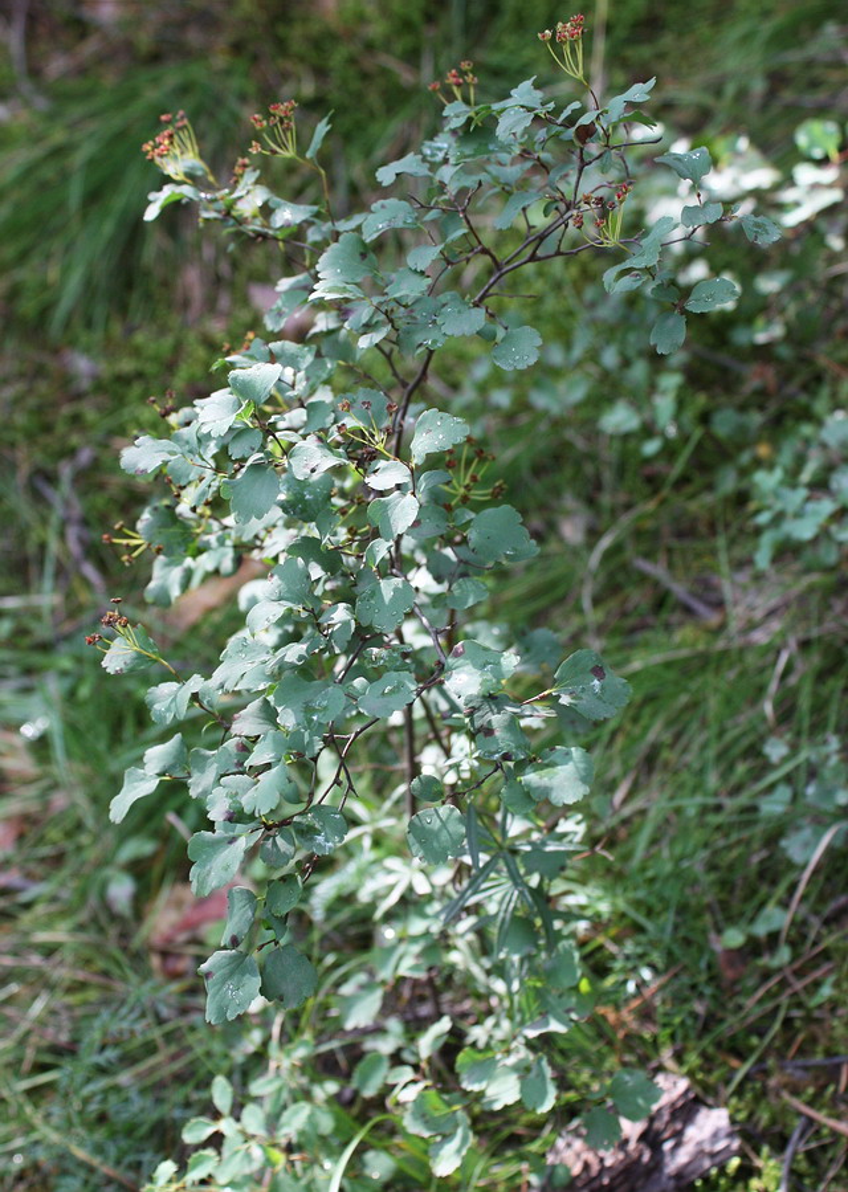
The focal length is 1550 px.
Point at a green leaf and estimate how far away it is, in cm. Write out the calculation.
Position in the image: (591, 686)
Edge pixels: (561, 665), (622, 707)
Apparent span = sqrt((622 - 561)**2 + (707 - 665)**2) = 74 px
Physical span ~ 2.8 cm
Distance = focal length * physical span / apparent span = 1550 * 2.8 / 74 = 58.6 cm
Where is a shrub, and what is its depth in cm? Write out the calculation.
Position in the image: (392, 645)
Edge pixels: (369, 1178), (448, 73)
Apparent span = sqrt((448 - 369)**2 + (1178 - 73)**2) = 1108 px
Physical span ~ 45.6 cm
Distance = focal length * physical span / apparent span = 1550 * 45.6 / 1108 = 63.8 cm
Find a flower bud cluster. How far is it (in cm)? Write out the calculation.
Position in the image: (176, 149)
Edge pixels: (159, 117), (192, 180)
Apparent span = sqrt((192 - 159)**2 + (180 - 117)**2) = 71 px
Physical span ~ 3.0 cm
Distance = focal length * physical span / apparent span = 1550 * 3.0 / 71 = 65.5 cm
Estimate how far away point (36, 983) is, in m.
0.895
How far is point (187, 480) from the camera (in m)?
0.587
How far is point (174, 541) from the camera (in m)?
0.636
